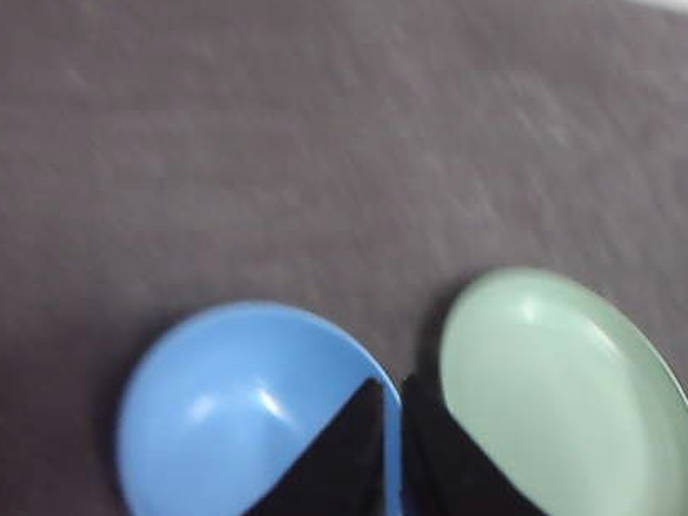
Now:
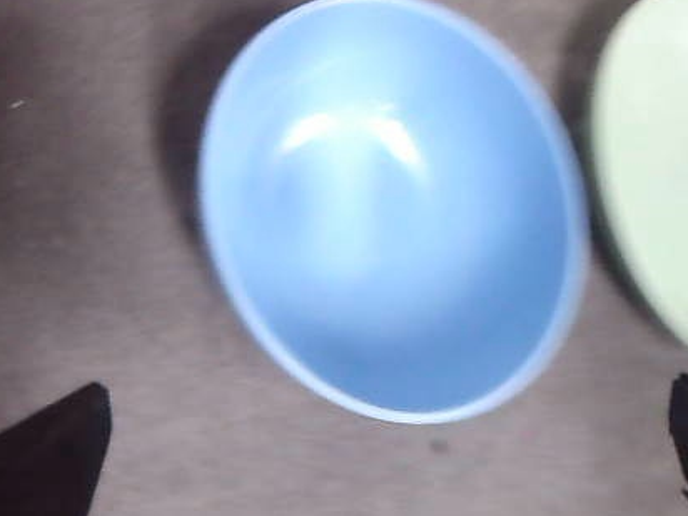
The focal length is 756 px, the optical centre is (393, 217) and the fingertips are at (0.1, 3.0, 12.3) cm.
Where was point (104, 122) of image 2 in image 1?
[56, 424]
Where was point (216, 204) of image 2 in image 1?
[131, 471]
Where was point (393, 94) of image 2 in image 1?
[273, 375]
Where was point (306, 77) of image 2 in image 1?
[204, 372]
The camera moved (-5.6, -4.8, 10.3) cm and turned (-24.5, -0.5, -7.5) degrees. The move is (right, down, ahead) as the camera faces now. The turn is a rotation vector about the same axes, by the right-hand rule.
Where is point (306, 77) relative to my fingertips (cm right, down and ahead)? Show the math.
Match in image 1: (204, 372)
Lens distortion: small
Without the rotation = (204, 372) rotated by (24.5, 0.5, 7.5) degrees = (212, 18)
Disparity in x = 212 - 306 = -94 px
Pixels from centre = 212 - 393 = -181 px
Depth = (focal length * move right - pixels from centre * move ahead) / disparity = (756 * (-5.6) - (-181) * 10.3) / (-94) = (-4233.6 - (-1864.3)) / (-94) = -2369.3 / (-94) = 25.2 cm
Right of the camera = (x - centre x) * depth / focal length = (306 - 393) * 25.2 / 756 = -2.9 cm
Down from the camera = (y - centre y) * depth / focal length = (77 - 217) * 25.2 / 756 = -4.7 cm
From the fingertips = (right, down, depth) - fingertips = (-2.9, -4.7, 25.2) - (0.1, 3.0, 12.3) = (-3.0, -7.7, 12.9) cm
If I closed now, would that point be between the fingertips? no
